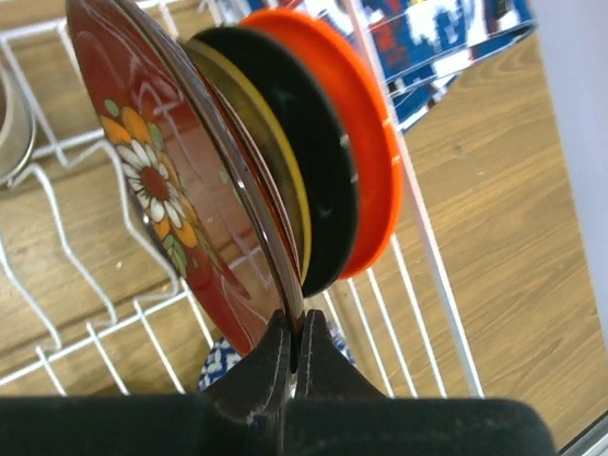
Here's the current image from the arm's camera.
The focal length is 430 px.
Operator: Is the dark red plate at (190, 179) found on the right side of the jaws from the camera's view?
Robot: No
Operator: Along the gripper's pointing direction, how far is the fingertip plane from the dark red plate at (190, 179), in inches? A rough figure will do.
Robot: Around 2in
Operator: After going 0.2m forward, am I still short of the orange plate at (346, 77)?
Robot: No
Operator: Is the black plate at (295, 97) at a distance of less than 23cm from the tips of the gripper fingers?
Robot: Yes
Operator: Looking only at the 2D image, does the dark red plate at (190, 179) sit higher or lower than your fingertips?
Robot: Higher
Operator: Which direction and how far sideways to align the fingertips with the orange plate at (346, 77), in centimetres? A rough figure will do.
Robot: Right 2cm
